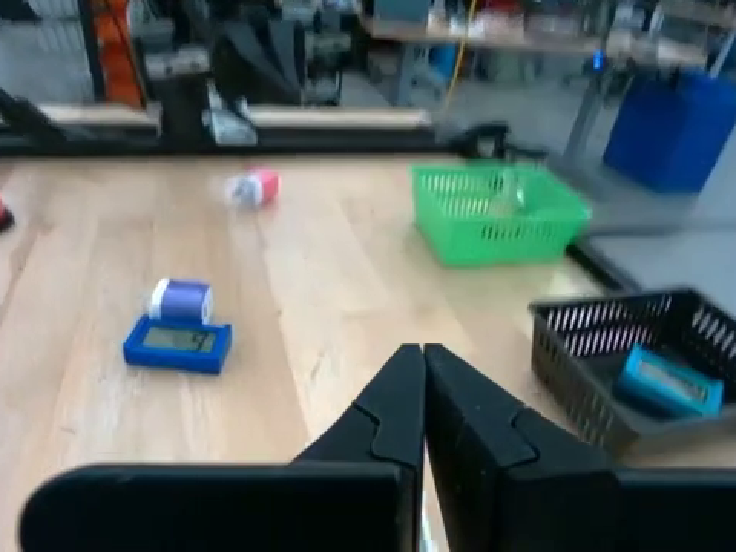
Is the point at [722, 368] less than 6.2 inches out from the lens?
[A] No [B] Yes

[A] No

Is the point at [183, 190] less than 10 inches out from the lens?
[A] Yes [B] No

[B] No

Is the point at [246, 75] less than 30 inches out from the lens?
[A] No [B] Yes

[B] Yes

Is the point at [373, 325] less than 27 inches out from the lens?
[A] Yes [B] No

[A] Yes

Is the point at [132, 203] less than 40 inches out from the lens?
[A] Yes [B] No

[A] Yes

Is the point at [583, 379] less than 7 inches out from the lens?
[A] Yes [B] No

[B] No

